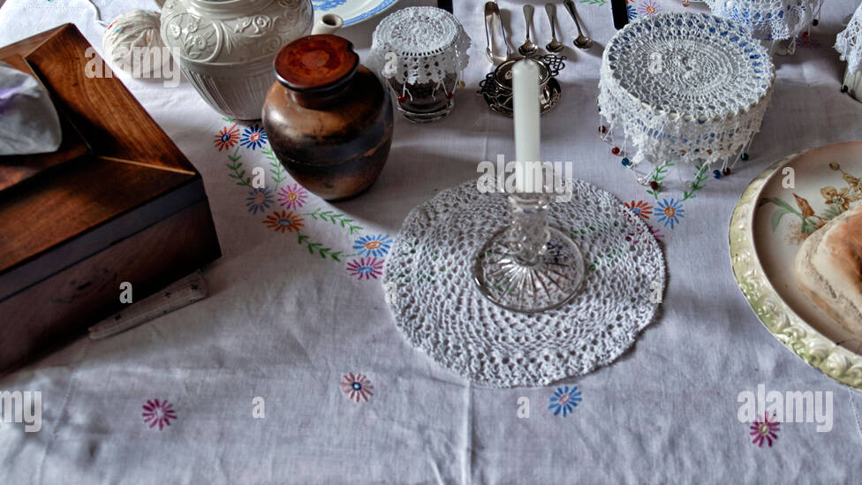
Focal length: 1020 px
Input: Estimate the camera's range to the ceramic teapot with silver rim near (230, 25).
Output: Approximately 98.9 centimeters.
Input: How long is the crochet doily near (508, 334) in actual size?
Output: Approximately 25.5 centimeters.
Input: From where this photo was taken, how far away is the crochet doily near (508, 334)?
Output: Approximately 91.7 centimeters.
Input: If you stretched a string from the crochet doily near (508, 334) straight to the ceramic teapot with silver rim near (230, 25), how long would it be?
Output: Approximately 40.3 centimeters.
